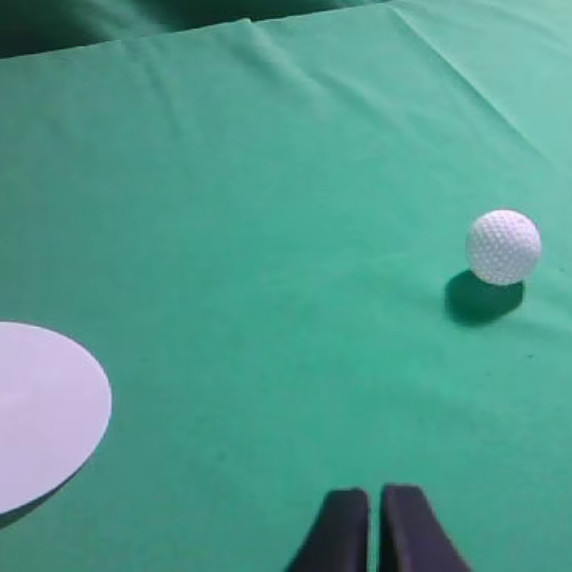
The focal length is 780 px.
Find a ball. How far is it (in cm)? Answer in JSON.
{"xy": [502, 244], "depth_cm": 39.9}
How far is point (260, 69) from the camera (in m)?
0.629
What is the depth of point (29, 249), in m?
0.455
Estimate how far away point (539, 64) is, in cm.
63.1
